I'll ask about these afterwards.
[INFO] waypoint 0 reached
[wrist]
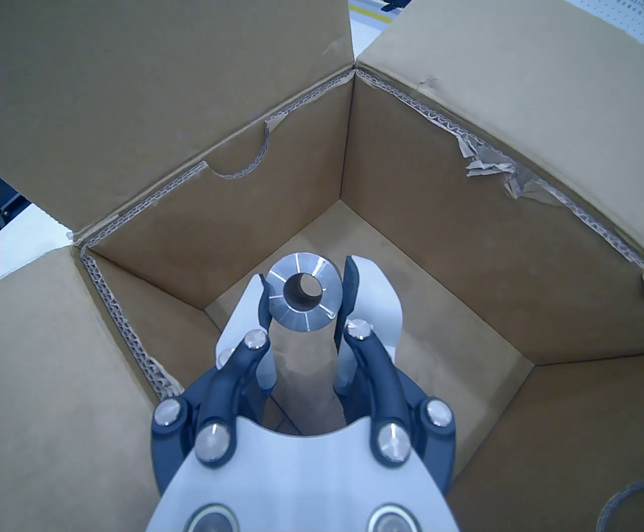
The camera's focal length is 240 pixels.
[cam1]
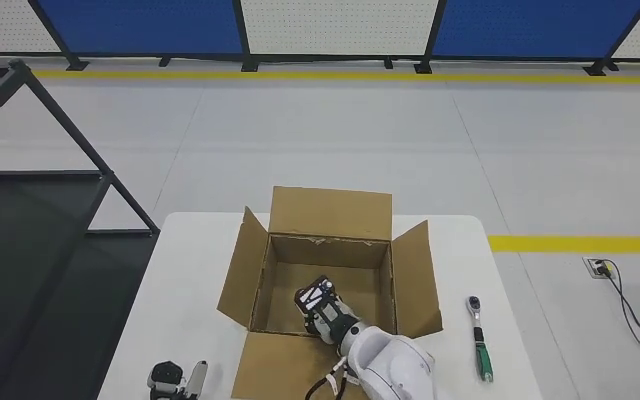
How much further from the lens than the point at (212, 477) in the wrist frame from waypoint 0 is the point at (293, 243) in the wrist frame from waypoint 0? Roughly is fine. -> 250 millimeters.
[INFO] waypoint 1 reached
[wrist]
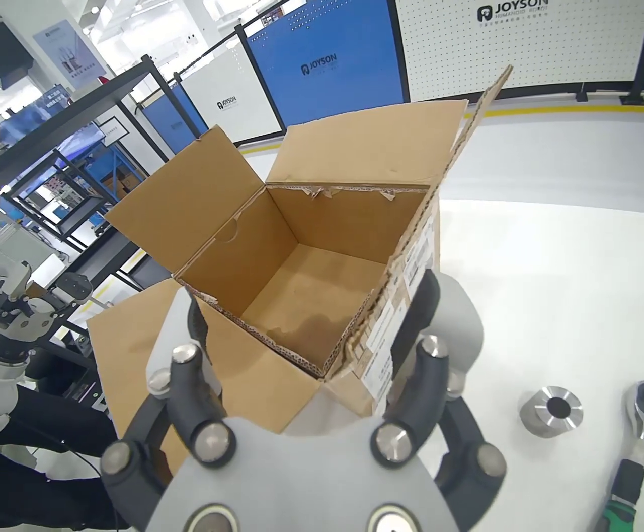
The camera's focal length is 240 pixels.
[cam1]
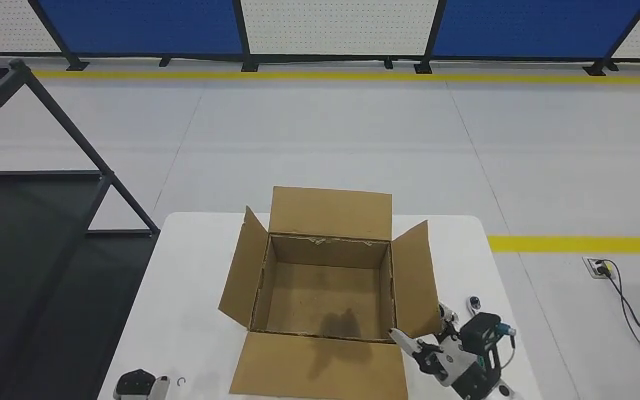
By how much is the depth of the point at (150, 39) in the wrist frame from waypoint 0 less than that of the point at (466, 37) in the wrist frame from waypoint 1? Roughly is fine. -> 1367 millimeters.
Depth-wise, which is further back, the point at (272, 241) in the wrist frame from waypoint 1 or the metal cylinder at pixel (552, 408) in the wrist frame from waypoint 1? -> The point at (272, 241) in the wrist frame from waypoint 1.
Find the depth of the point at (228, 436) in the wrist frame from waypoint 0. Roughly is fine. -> 65 millimeters.
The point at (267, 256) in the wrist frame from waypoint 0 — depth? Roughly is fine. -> 301 millimeters.
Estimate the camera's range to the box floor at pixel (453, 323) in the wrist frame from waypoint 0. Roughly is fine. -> 270 millimeters.
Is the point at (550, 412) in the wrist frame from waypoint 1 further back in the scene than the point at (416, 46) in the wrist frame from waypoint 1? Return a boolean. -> False
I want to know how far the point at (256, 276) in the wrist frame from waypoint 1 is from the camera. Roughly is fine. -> 491 millimeters.
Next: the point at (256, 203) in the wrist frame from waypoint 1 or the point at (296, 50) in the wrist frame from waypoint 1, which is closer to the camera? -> The point at (256, 203) in the wrist frame from waypoint 1.
